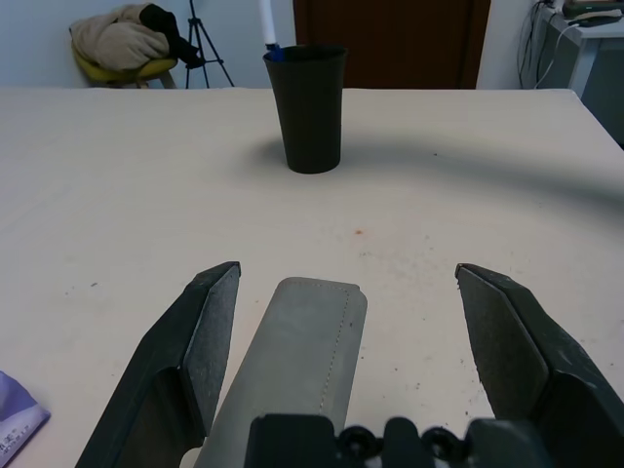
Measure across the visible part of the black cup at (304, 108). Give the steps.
Actual size ~ 13.0 cm
Edges: (304, 46), (304, 173)
Size in pixels = 173 - 46 = 127 px
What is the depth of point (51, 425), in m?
0.200
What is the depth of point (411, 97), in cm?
58.5
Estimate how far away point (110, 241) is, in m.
0.336
